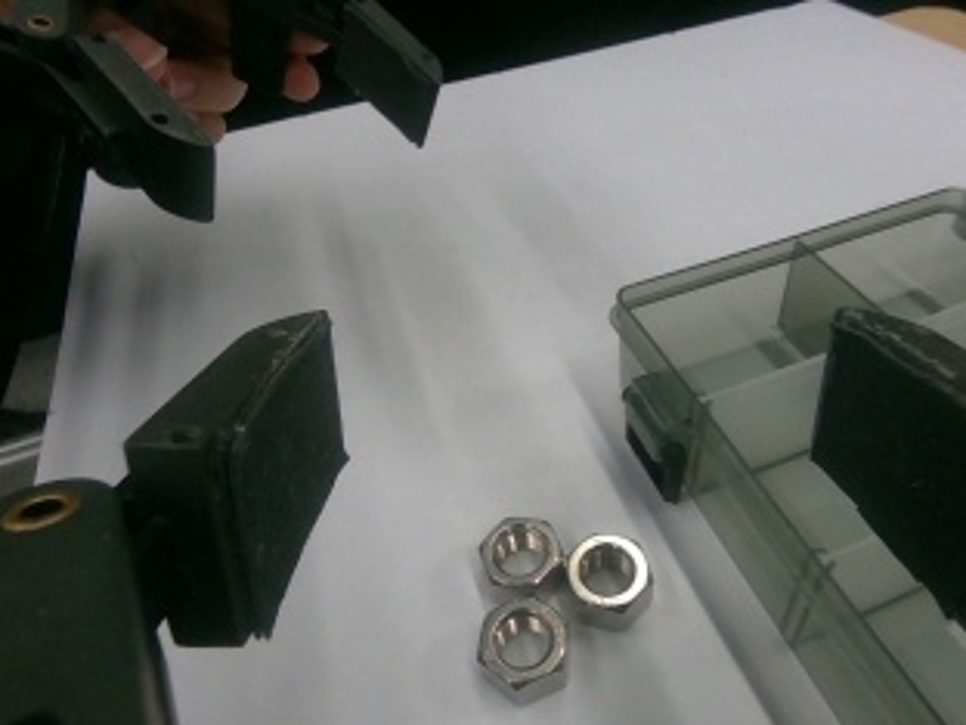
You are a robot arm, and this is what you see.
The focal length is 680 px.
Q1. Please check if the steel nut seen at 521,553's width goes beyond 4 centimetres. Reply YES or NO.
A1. NO

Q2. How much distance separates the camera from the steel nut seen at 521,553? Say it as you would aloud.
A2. nineteen centimetres

